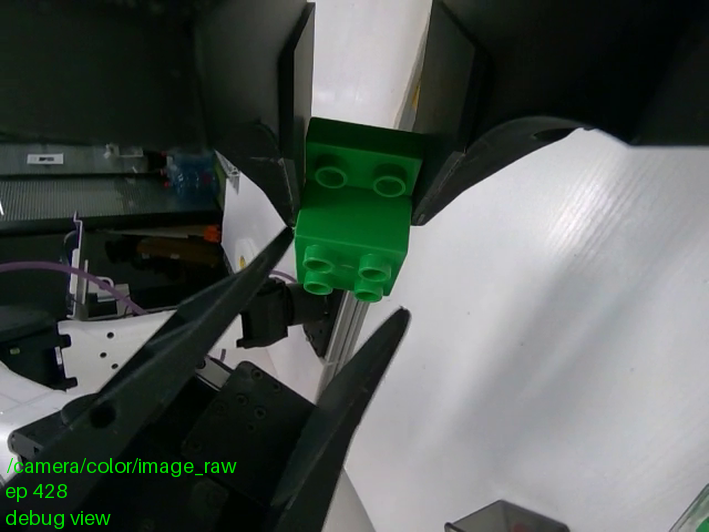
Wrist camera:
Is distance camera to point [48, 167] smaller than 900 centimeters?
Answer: yes
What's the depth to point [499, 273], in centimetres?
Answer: 37.2
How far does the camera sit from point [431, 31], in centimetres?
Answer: 12.0
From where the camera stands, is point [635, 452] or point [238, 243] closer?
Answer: point [635, 452]
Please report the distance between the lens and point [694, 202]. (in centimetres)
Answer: 24.4
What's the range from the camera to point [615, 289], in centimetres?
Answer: 28.8
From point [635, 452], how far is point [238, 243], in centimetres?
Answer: 91.2
